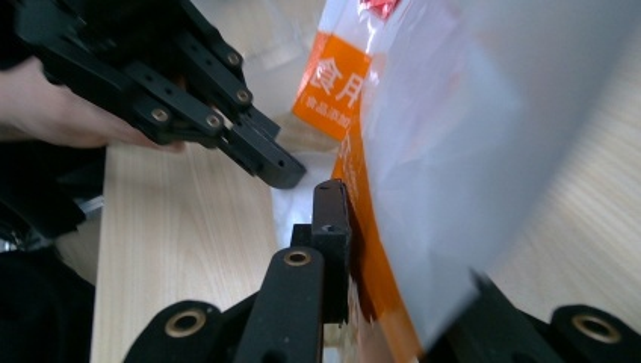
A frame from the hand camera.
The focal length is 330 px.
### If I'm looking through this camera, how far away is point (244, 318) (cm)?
6.2

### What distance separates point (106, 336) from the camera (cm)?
20.3

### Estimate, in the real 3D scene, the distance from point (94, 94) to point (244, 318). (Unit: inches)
5.4

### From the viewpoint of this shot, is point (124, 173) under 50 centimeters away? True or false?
True

